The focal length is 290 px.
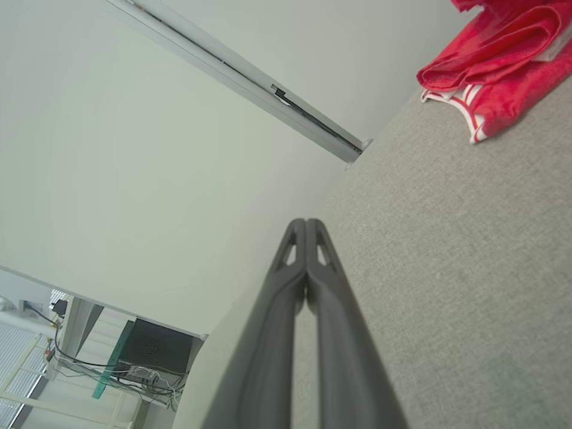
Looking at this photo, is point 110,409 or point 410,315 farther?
point 110,409

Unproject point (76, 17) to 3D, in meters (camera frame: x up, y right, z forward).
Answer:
(0.383, -0.408, 0.571)

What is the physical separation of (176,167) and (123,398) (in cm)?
302.5

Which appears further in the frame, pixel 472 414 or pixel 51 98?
pixel 51 98

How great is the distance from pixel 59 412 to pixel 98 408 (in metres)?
0.305

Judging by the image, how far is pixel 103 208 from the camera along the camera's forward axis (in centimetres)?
85.3

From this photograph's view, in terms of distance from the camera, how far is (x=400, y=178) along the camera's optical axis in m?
0.284

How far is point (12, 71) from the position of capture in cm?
64.0

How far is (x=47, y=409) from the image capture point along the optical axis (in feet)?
8.557

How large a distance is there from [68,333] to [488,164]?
1.898 meters

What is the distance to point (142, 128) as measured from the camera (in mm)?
698

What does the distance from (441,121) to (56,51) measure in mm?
752

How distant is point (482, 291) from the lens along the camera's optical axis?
16.2 cm

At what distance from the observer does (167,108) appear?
666mm

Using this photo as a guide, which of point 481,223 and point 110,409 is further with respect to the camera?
point 110,409

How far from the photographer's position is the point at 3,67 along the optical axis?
635 mm

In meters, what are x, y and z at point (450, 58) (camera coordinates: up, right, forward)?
(0.142, 0.149, 0.250)
